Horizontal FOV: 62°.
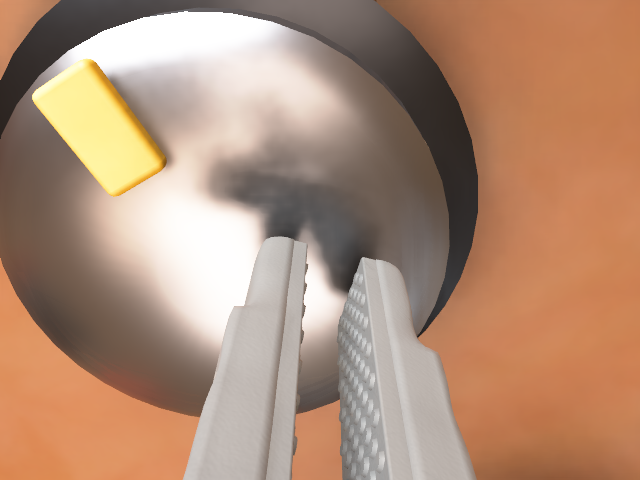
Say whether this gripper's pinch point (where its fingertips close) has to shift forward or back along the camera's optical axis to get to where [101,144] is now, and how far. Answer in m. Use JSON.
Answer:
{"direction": "back", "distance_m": 0.029}

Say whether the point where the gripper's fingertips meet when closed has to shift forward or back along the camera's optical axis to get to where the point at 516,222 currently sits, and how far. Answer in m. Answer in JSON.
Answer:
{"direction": "forward", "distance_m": 0.037}

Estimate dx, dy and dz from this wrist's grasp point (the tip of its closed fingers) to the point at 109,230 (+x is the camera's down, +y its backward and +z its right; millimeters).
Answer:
(-7, 14, -54)

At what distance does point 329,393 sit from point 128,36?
0.11 metres

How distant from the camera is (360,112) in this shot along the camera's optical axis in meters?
0.12

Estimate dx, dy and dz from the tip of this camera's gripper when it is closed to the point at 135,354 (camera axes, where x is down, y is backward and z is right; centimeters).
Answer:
(2.9, -0.5, -5.4)

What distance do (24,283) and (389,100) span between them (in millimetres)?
108

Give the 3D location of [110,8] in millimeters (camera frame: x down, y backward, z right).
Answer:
(-59, -134, -53)

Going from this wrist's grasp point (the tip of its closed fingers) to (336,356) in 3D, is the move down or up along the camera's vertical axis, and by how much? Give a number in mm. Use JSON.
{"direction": "down", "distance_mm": 29}

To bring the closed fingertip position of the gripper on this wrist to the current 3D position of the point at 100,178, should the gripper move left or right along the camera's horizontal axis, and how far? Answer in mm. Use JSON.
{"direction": "left", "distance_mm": 51}

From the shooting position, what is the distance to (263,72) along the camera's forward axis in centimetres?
11.6

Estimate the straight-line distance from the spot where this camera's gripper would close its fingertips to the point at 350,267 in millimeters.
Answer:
12

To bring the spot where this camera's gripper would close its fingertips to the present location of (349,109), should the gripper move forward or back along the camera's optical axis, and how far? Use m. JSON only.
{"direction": "back", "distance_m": 0.025}

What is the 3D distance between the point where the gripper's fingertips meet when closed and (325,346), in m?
0.03

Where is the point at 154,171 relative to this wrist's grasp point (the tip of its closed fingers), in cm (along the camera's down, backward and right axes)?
(-2.0, 2.6, -3.9)

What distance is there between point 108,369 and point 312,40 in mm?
109

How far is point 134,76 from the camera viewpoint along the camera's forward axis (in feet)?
0.38

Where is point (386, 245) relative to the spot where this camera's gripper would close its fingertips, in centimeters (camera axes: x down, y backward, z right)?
(-0.3, 1.1, 1.6)

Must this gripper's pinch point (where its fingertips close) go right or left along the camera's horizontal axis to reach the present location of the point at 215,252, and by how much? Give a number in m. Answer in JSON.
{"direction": "left", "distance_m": 0.027}

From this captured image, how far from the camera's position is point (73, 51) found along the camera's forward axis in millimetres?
121
